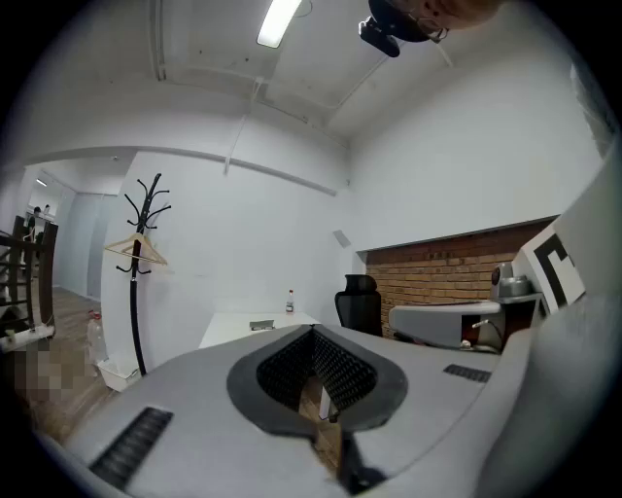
Question: Between the surface at (435, 197) and the surface at (392, 237), which is nearer the lens?
A: the surface at (435, 197)
B: the surface at (392, 237)
Answer: A

Question: I'd like to know the distance between the surface at (276, 323) and the surface at (190, 336).
A: 78.4 centimetres
B: 141.2 centimetres
Answer: A

Question: For this image, determine the depth of the surface at (423, 137).
A: 98.4 centimetres
B: 17.3 centimetres
C: 30.9 centimetres
D: 55.1 centimetres
Answer: A

Question: What is the distance between the surface at (423, 137) and the surface at (277, 124), measured point to point?
A: 60.2 centimetres
B: 168.7 centimetres
C: 282.2 centimetres
D: 100.8 centimetres
Answer: B

